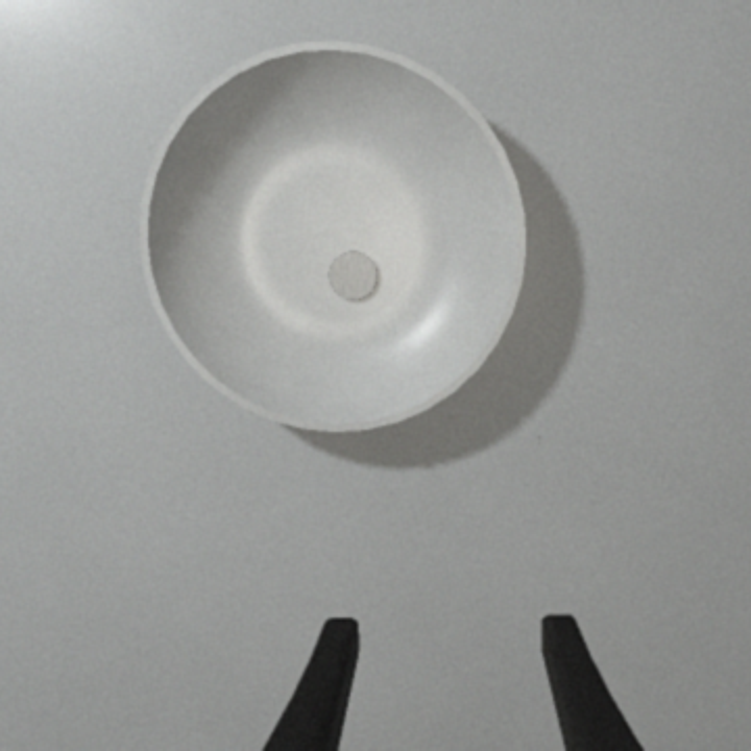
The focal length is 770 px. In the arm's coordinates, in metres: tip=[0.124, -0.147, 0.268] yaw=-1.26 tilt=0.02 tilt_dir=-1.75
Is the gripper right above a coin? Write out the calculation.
Coin: pixel (353, 276)
Where the gripper would land: (441, 401)
Error right in the picture ≈ -0.034 m
Error up in the picture ≈ 0.052 m
Picture right, in the arm's axes = (cos(yaw), sin(yaw)) = (cos(-1.26), sin(-1.26)) = (0.306, -0.952)
Picture up, in the arm's axes = (-sin(yaw), cos(yaw)) = (0.952, 0.306)
Move = error right × picture right + error up × picture up = -0.034 × (0.306, -0.952) + 0.052 × (0.952, 0.306) = (0.039, 0.048) m
Target = tip + move = (0.124, -0.147) + (0.039, 0.048) = (0.163, -0.099) m
Length of the move = √(0.039² + 0.048²) = 0.062 m
Lined up (within 0.02 m)? 0.062 ≥ 0.02, so no
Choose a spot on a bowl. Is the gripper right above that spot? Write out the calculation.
Bowl: pixel (320, 195)
Where the gripper would land: (441, 401)
Error right in the picture ≈ -0.046 m
Error up in the picture ≈ 0.083 m
Picture right, in the arm's axes = (cos(yaw), sin(yaw)) = (cos(-1.26), sin(-1.26)) = (0.306, -0.952)
Picture up, in the arm's axes = (-sin(yaw), cos(yaw)) = (0.952, 0.306)
Move = error right × picture right + error up × picture up = -0.046 × (0.306, -0.952) + 0.083 × (0.952, 0.306) = (0.065, 0.069) m
Target = tip + move = (0.124, -0.147) + (0.065, 0.069) = (0.189, -0.078) m
Length of the move = √(0.065² + 0.069²) = 0.095 m
Lined up (within 0.02 m)? 0.095 ≥ 0.02, so no
